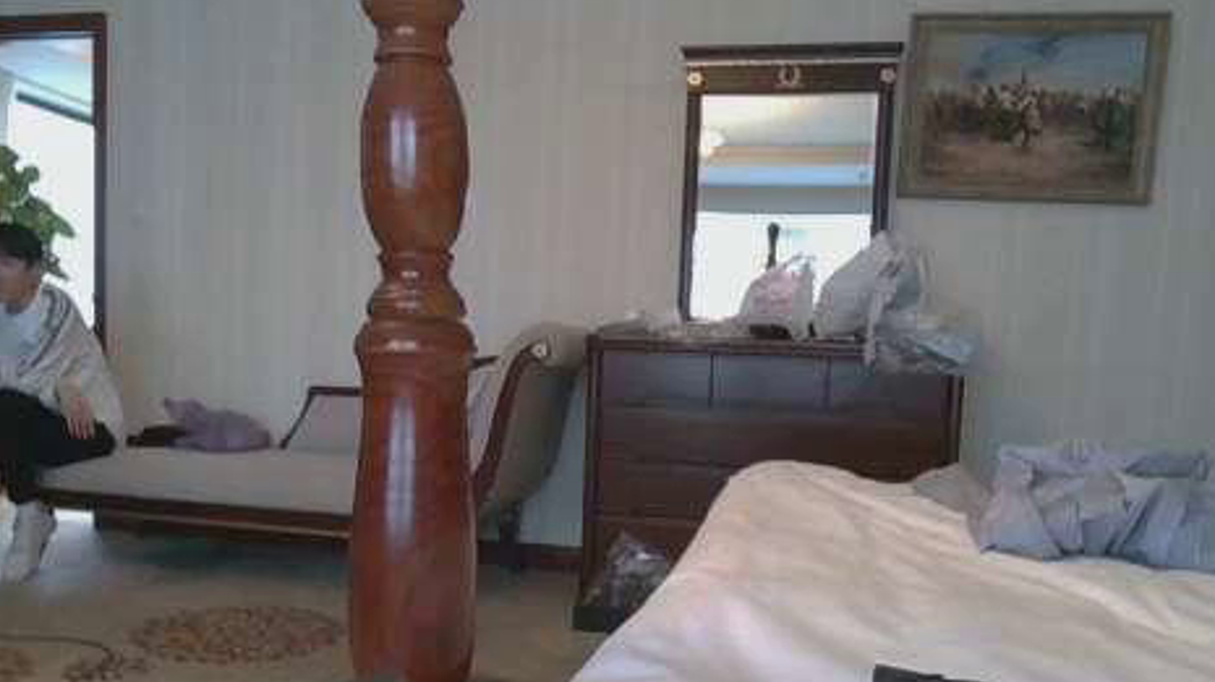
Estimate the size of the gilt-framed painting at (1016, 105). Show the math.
True size ≈ 80.6 cm
Edges: (904, 102), (1157, 109)
Size in pixels = √((1157 - 904)² + (109 - 102)²) = 253 px
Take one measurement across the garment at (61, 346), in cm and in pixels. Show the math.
True size ≈ 35.3 cm
Edges: (43, 403), (75, 303)
Size in pixels = √((75 - 43)² + (403 - 303)²) = 105 px
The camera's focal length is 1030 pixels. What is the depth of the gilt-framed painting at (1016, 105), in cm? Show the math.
Depth = focal length × true size / size in pixels = 1030 × 80.6 / 253 = 328.1 cm
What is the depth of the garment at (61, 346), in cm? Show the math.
Depth = focal length × true size / size in pixels = 1030 × 35.3 / 105 = 346.3 cm
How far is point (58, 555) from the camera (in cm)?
371.9
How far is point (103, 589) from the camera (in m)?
3.245
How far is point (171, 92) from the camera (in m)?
4.085
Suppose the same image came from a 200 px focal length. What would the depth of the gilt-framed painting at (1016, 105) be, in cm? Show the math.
Depth = focal length × true size / size in pixels = 200 × 80.6 / 253 = 63.7 cm
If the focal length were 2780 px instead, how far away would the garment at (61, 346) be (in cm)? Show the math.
Depth = focal length × true size / size in pixels = 2780 × 35.3 / 105 = 934.6 cm
